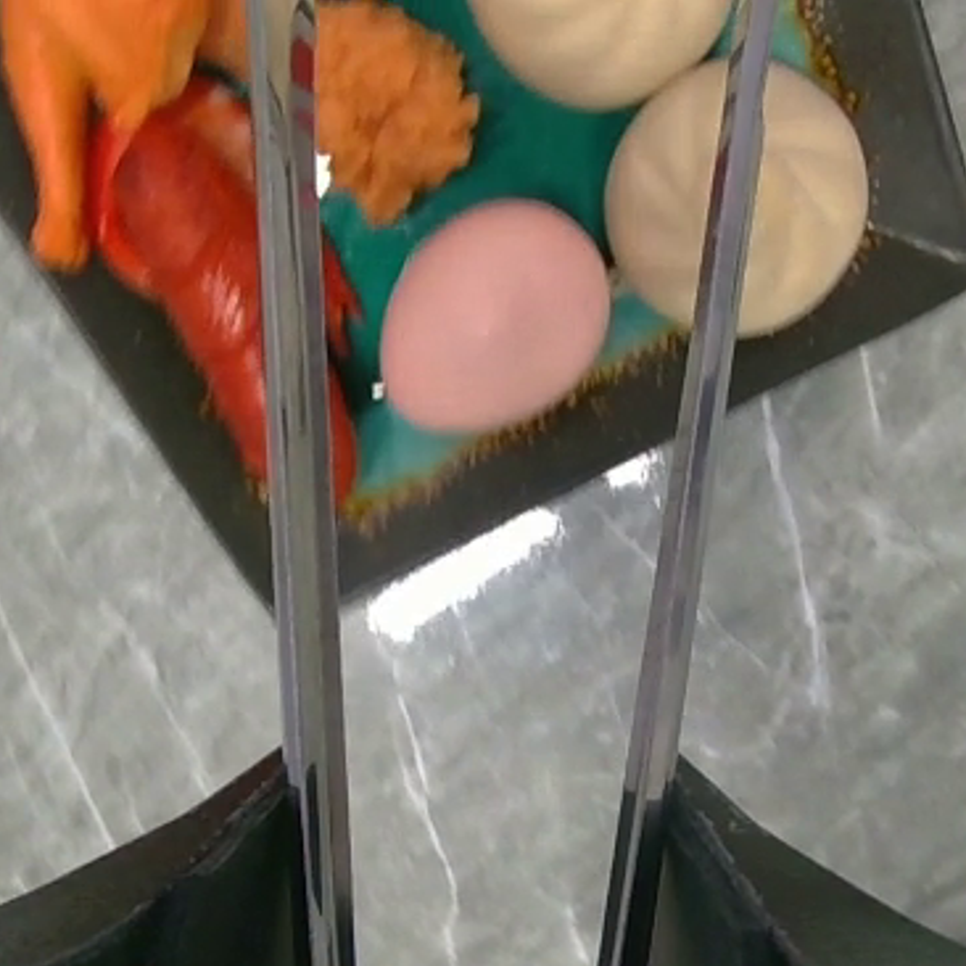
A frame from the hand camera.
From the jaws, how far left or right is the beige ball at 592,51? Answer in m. Right: 0.018 m.
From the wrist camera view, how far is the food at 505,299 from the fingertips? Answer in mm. About 121 mm.
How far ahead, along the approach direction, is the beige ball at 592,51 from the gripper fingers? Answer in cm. About 15.2 cm.
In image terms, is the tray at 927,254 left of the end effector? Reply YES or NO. NO.
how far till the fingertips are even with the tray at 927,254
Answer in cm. About 15.4 cm.
